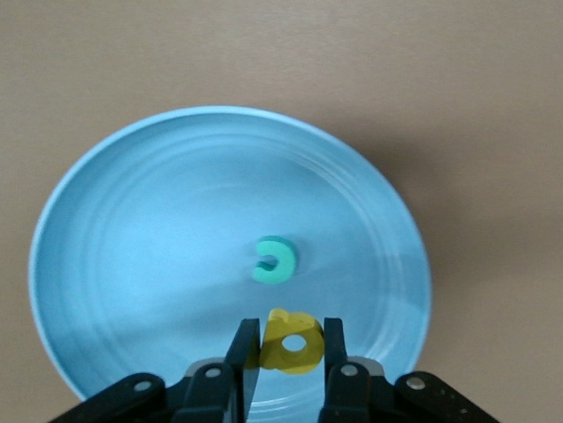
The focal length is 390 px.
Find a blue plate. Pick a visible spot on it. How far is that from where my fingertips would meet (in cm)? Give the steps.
Where the fingertips would meet: at (290, 341), depth: about 16.4 cm
Blue plate: at (144, 258), depth: about 20.5 cm
Forward = object depth - fingertip depth = 20.5 - 16.4 = 4.1 cm
Right of the fingertips: about -8.0 cm
Down from the fingertips: about -2.9 cm
Total distance = sqrt(forward^2 + right^2 + down^2) = sqrt(4.1^2 + (-8.0)^2 + (-2.9)^2) = 9.4 cm
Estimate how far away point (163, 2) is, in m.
0.18
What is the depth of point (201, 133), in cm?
18.1
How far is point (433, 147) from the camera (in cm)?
19.7
